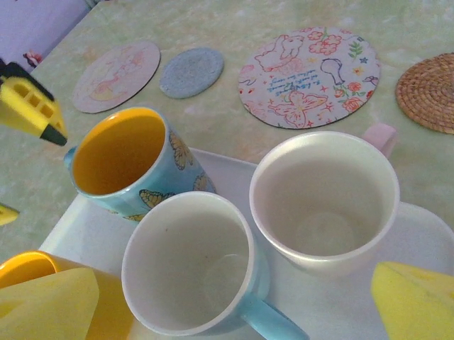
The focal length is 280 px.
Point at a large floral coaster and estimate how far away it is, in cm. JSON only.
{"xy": [308, 74], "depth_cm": 34.7}
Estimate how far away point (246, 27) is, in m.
0.445
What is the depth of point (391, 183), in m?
0.145
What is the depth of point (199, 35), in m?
0.479
